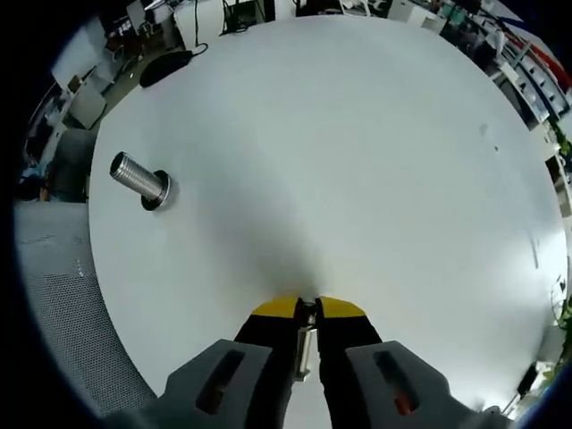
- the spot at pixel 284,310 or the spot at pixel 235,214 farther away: spot at pixel 235,214
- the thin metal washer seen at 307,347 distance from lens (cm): 11
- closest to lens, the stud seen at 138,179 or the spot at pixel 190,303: stud seen at 138,179
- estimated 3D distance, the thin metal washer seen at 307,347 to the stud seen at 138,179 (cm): 16
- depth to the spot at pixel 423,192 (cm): 14
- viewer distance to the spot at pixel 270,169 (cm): 14
